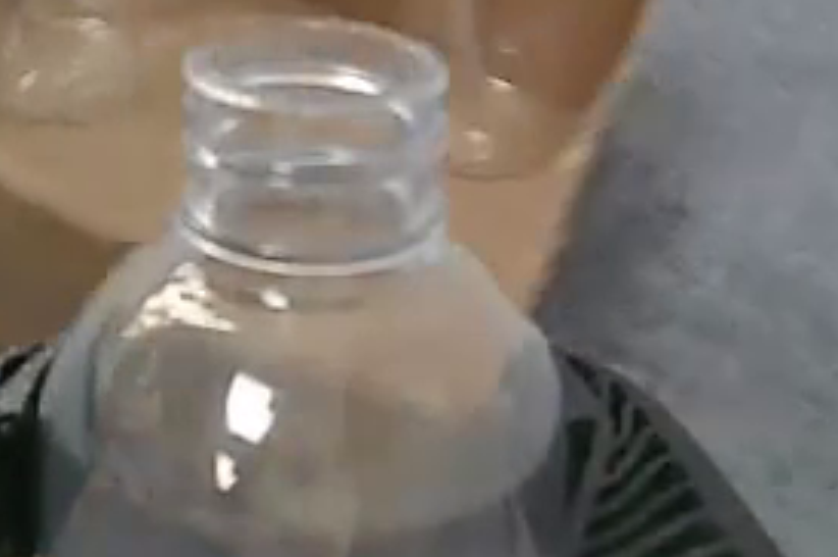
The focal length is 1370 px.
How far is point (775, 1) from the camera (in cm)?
41.2
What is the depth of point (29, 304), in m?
0.243
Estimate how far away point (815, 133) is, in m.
0.365
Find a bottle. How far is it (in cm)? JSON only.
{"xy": [298, 414], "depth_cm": 10.3}
